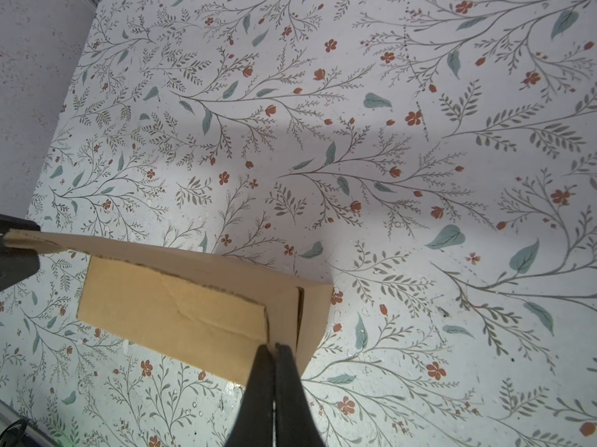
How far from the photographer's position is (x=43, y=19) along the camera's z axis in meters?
0.438

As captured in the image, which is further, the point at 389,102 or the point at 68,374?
the point at 68,374

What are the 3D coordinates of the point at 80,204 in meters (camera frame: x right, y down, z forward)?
(-0.365, -0.030, 0.384)

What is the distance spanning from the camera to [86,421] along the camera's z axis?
31.3 cm

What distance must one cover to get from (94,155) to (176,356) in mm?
413

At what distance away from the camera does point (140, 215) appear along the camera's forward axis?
1.155 ft

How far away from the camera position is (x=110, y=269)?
15.1cm

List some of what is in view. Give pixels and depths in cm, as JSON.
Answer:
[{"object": "paper box", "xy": [183, 309], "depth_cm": 14.4}]

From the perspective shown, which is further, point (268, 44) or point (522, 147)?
point (268, 44)

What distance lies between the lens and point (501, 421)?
230 mm

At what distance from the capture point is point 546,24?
277 mm

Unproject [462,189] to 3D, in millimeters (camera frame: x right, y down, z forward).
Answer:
(163, -33, 268)

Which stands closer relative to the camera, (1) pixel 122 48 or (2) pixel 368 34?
(2) pixel 368 34

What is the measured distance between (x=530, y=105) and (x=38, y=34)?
31.07 inches

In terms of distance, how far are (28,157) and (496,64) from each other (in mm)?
770

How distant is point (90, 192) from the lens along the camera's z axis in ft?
1.256

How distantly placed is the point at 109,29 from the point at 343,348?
0.651 meters

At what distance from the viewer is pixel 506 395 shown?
9.15 inches
